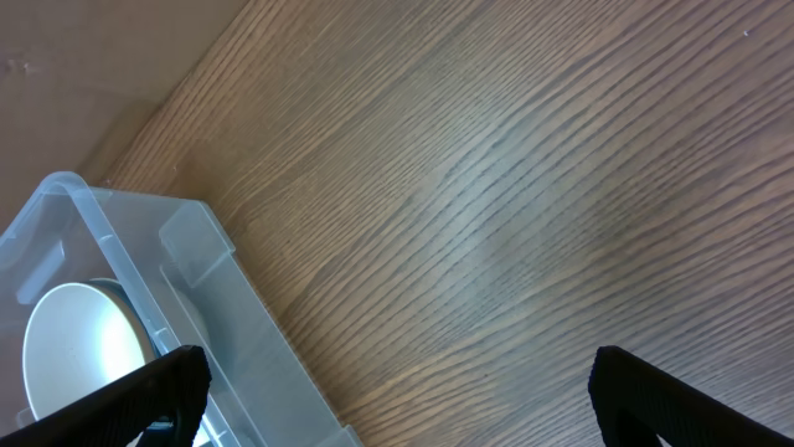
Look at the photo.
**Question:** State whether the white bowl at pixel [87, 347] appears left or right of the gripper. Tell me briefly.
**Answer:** My answer: left.

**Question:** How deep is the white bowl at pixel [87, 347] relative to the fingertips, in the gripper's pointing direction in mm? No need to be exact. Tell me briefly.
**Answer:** Close to 227 millimetres.

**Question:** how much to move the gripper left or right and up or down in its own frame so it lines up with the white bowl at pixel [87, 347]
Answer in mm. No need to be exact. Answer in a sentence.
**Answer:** You'd move 298 millimetres to the left and 199 millimetres down.

